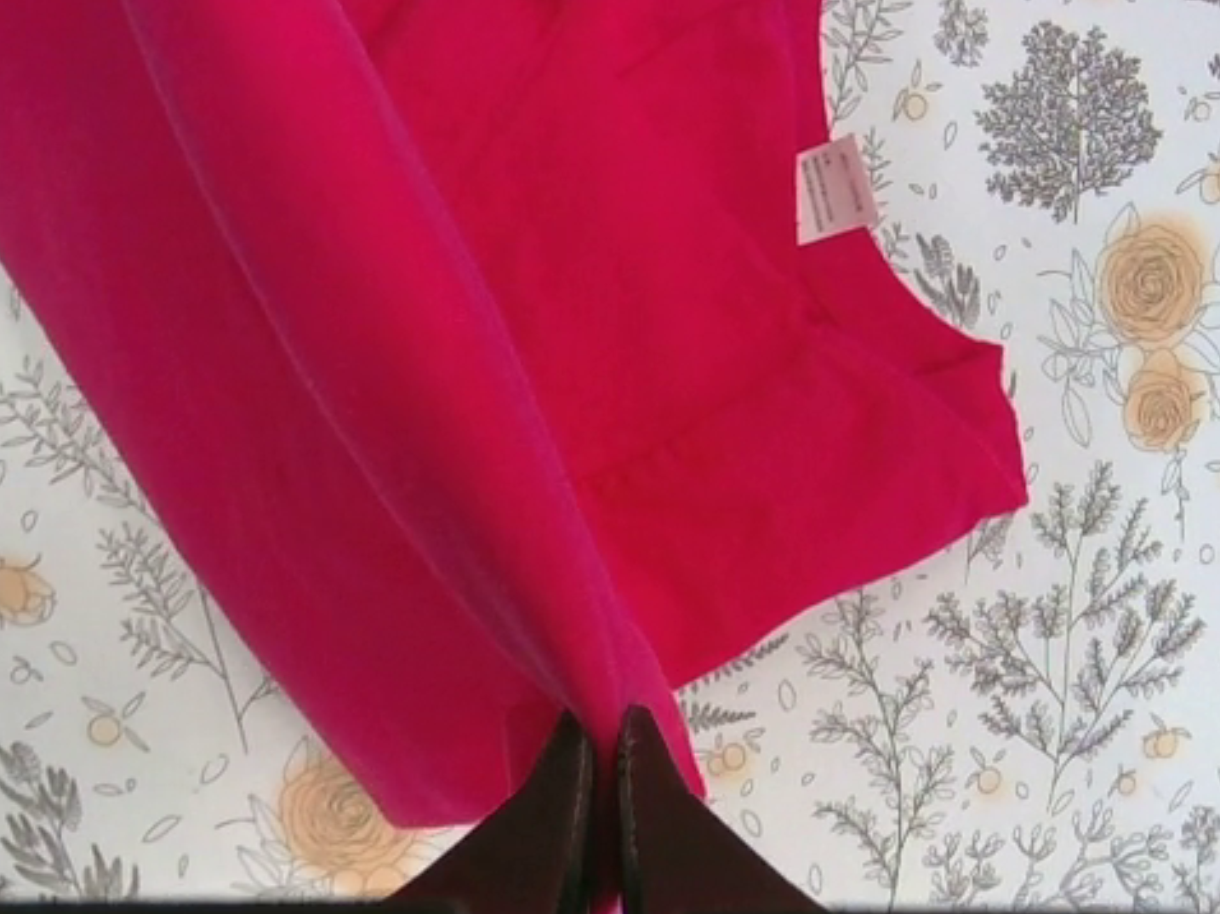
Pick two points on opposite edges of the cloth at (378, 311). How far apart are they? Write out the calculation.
Actual size: about 23.6 cm
Edges: (132, 466), (815, 38)
Size in pixels = sqrt((815 - 132)^2 + (466 - 38)^2) = 806 px
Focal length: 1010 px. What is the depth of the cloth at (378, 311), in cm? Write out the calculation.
Depth = focal length * actual size / size in pixels = 1010 * 23.6 / 806 = 29.6 cm
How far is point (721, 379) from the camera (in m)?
0.303
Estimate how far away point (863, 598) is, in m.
0.331
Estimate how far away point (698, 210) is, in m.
0.295
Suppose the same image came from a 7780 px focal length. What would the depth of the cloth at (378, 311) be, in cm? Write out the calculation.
Depth = focal length * actual size / size in pixels = 7780 * 23.6 / 806 = 227.8 cm
